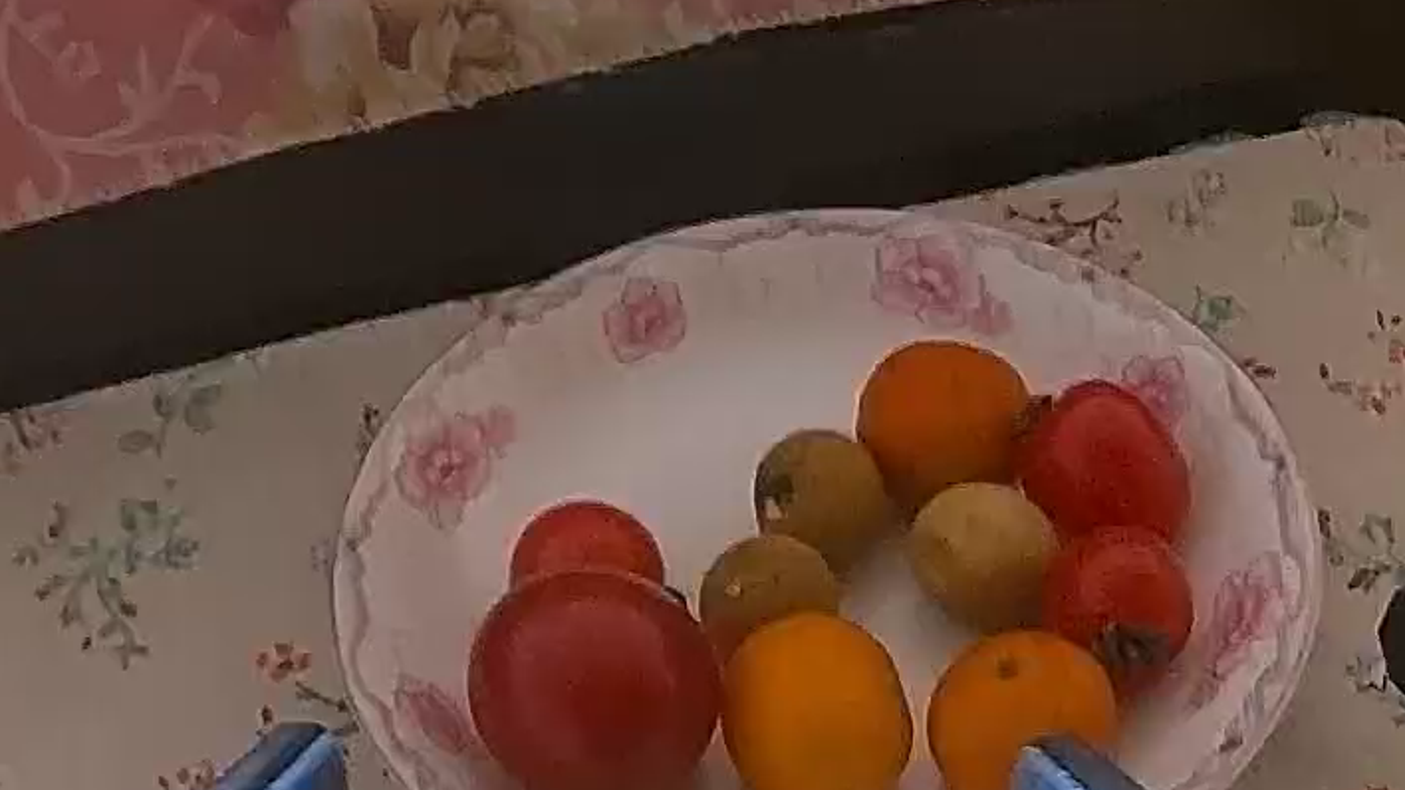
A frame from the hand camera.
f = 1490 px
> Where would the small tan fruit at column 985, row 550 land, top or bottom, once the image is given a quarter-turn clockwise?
bottom
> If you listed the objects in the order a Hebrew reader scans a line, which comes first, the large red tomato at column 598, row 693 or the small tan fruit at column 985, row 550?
the small tan fruit
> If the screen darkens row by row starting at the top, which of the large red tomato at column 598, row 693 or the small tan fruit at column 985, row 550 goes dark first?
the small tan fruit
